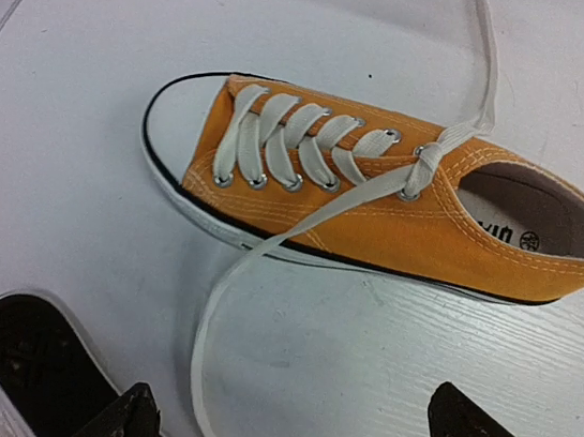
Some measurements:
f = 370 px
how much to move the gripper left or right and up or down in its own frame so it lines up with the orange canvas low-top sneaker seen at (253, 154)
left by 0.8 inches, then up by 1.7 inches
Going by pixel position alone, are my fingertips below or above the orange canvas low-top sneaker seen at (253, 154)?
below
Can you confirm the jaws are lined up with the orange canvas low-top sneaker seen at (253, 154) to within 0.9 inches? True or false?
false
